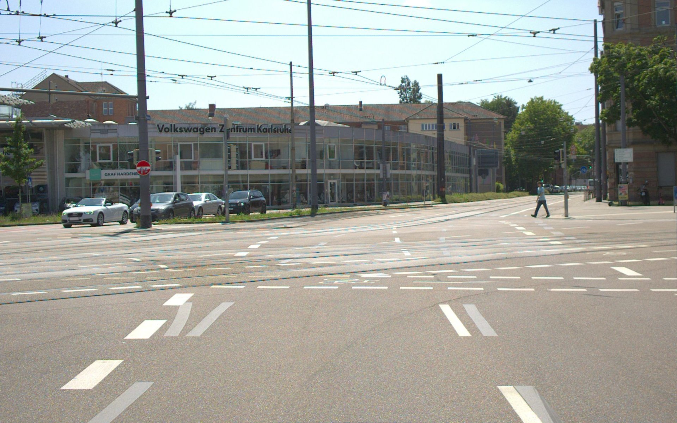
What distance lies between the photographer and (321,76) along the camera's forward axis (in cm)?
7076

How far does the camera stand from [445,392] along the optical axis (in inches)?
362

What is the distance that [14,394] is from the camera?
30.3 ft

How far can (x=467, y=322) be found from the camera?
13532 millimetres

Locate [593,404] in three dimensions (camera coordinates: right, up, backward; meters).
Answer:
(1.87, -1.42, -8.77)

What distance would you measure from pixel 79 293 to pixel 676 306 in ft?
26.2

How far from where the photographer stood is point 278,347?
1164 centimetres

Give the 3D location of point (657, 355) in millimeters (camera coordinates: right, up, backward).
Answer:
(2972, -1359, -11182)

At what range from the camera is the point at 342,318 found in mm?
13869

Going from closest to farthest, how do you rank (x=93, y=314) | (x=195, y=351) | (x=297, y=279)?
1. (x=195, y=351)
2. (x=93, y=314)
3. (x=297, y=279)

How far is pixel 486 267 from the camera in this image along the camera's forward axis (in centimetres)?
2069

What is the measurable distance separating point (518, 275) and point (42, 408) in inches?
457

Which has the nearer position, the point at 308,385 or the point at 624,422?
the point at 624,422

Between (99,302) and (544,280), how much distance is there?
6961 millimetres

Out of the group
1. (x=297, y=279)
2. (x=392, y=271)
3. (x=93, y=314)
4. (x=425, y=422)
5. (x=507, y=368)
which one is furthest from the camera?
(x=392, y=271)

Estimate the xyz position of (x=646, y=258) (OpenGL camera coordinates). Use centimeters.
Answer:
(574, -95, -2240)

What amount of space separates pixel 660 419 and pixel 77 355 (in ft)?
18.1

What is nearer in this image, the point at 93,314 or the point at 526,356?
the point at 526,356

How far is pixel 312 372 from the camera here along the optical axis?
10.1 m

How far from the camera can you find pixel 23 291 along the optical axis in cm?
1703

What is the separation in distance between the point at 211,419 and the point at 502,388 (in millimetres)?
2443

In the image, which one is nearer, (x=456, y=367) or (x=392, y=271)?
(x=456, y=367)

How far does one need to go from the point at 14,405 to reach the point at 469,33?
2727 centimetres
